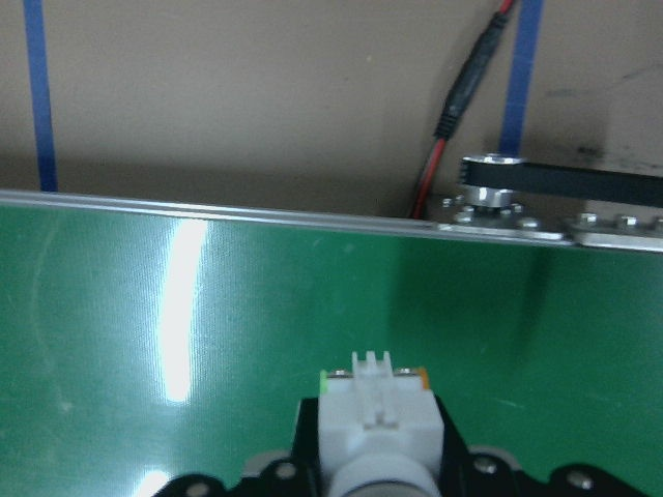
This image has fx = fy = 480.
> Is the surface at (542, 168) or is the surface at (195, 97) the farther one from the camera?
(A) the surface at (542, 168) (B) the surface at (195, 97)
(B)
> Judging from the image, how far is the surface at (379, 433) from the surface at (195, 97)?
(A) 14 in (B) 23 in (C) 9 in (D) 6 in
(C)
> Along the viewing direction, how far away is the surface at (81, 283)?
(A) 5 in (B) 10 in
(B)
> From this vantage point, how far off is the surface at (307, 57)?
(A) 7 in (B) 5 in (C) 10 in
(C)
